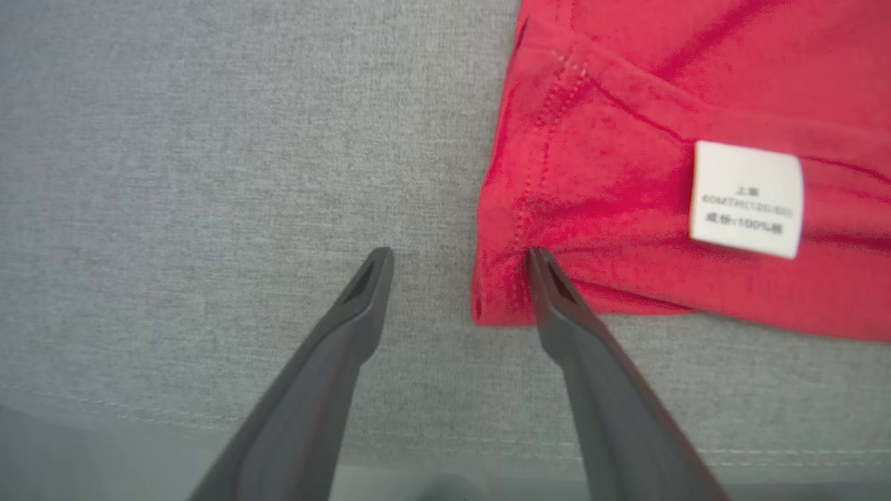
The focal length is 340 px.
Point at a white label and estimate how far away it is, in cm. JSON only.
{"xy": [746, 198], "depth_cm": 9.2}
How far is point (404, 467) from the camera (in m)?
0.120
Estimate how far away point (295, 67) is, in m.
0.119
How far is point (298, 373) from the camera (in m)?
0.065
